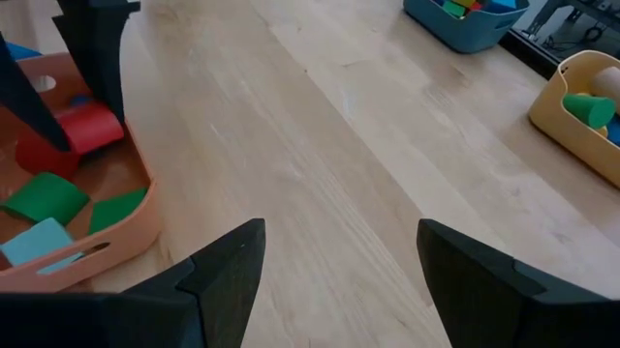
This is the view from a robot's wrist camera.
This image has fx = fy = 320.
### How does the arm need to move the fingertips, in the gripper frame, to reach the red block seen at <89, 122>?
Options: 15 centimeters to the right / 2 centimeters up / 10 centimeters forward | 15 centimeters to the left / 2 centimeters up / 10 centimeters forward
15 centimeters to the left / 2 centimeters up / 10 centimeters forward

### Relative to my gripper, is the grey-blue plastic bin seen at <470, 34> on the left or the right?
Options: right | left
right

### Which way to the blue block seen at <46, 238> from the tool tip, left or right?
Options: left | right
left

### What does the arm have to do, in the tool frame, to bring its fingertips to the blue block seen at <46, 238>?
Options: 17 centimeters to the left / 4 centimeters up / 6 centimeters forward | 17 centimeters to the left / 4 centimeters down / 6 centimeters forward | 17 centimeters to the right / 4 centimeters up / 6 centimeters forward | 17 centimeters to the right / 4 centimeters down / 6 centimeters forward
17 centimeters to the left / 4 centimeters down / 6 centimeters forward

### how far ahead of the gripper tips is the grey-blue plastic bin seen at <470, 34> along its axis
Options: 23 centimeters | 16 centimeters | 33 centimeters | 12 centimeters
33 centimeters

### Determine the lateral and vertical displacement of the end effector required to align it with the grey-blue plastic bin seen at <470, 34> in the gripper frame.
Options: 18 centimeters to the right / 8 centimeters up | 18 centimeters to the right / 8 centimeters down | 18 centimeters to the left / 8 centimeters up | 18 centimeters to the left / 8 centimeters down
18 centimeters to the right / 8 centimeters up

